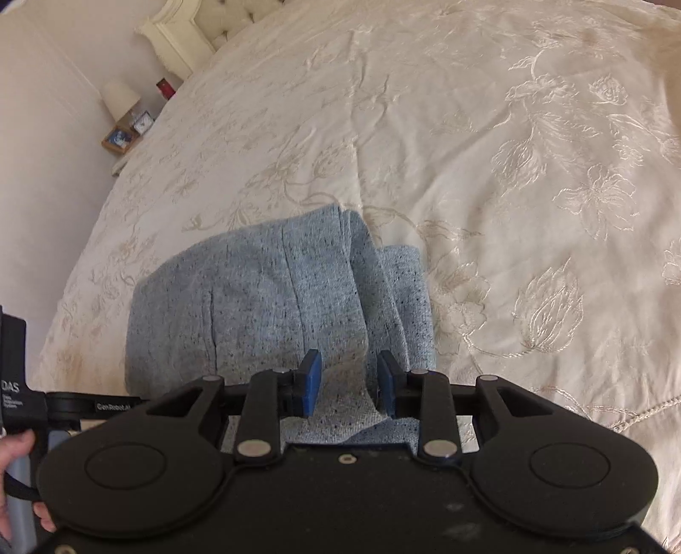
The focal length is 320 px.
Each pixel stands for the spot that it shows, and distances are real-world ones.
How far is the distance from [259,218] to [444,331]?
8.76 inches

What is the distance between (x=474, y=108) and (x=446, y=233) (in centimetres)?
16.2

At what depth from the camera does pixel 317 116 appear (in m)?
0.388

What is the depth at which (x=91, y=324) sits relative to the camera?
0.413 m

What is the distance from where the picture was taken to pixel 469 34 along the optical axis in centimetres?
37.7

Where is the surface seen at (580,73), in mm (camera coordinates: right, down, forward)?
(274, -248, 236)

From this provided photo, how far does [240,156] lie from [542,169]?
1.307 ft

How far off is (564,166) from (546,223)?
0.064 meters

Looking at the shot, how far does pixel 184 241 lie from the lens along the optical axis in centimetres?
37.2

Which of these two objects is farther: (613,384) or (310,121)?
(310,121)

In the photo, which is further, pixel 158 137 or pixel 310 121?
pixel 158 137

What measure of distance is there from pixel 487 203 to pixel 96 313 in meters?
0.593

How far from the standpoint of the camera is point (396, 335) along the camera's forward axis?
0.148m

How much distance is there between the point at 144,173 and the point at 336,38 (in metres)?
0.599

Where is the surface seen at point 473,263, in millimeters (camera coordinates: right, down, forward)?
(87, -14, 209)

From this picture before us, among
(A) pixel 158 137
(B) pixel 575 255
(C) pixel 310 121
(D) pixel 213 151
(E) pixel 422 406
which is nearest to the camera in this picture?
(E) pixel 422 406

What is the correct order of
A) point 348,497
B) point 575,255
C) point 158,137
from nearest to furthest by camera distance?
point 348,497, point 575,255, point 158,137

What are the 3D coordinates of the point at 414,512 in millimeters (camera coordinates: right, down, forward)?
(11, 37, 41)

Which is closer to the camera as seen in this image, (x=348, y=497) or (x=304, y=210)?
(x=348, y=497)

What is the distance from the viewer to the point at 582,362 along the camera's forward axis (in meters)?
0.149

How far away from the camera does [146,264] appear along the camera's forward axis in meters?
0.396

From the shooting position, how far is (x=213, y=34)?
3.483 feet

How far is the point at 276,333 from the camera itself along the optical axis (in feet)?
0.524
